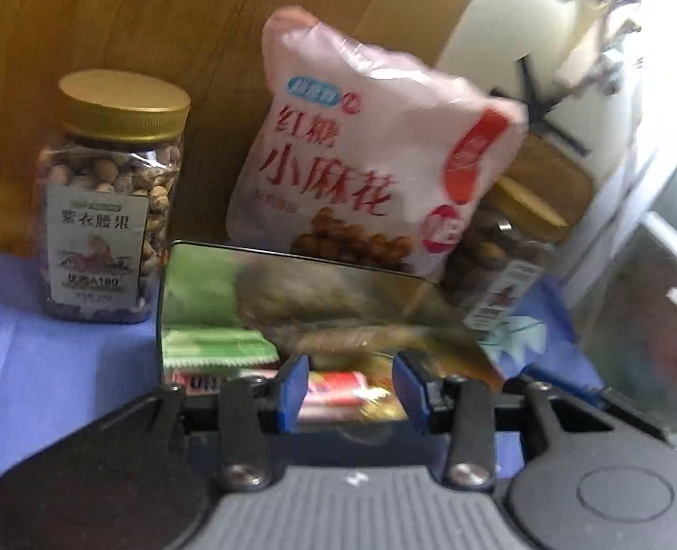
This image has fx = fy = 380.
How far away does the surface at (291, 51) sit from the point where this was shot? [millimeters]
Its depth is about 215 mm.

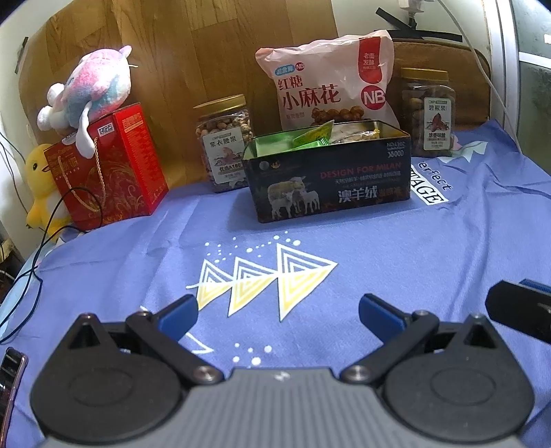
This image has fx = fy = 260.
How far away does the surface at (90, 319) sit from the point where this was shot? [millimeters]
Its depth is about 75 mm.

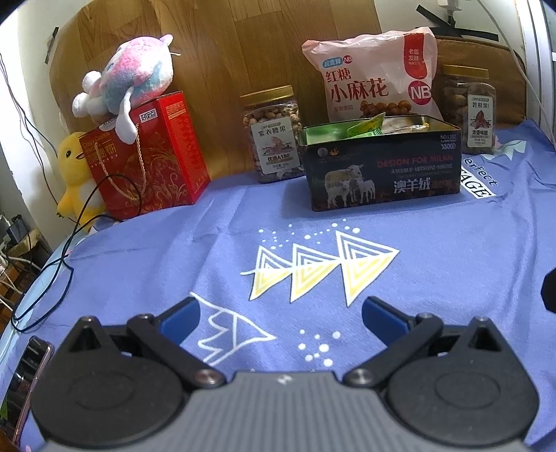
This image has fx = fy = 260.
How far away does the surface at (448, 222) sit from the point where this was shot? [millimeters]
Its depth is about 240 mm.

